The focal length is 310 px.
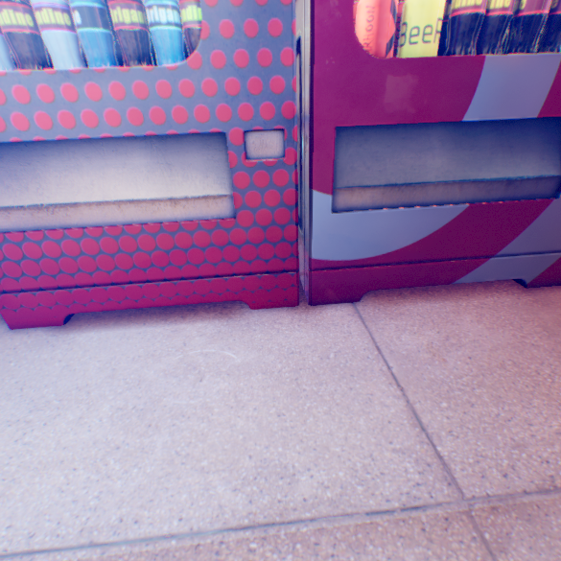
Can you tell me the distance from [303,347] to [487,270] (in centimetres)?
82

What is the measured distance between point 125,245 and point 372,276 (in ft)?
2.95

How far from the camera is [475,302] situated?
1.20 metres

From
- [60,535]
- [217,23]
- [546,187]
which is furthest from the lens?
[546,187]

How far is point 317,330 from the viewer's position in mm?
1082

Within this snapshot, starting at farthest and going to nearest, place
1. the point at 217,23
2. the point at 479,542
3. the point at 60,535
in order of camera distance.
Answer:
the point at 217,23
the point at 60,535
the point at 479,542

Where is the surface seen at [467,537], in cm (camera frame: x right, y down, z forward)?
(34, 46, 53)

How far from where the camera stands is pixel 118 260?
42.3 inches

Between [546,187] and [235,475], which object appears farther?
[546,187]

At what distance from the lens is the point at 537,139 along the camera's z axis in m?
1.07

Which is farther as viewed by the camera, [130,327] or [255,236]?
[130,327]

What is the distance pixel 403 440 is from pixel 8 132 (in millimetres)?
1318

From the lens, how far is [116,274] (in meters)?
1.10

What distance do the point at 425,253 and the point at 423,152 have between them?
353 millimetres

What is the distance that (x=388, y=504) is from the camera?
0.58m

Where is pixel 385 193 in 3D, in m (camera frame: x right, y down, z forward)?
(0.36, -0.30, 1.05)

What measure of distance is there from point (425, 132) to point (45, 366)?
1.45 meters

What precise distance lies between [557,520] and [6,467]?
45.0 inches

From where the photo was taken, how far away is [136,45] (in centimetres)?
94

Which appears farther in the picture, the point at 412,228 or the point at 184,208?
the point at 412,228

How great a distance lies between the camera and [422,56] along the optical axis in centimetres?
93

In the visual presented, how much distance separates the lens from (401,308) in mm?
1183

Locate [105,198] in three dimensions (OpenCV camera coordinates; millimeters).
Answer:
(-558, -262, 996)
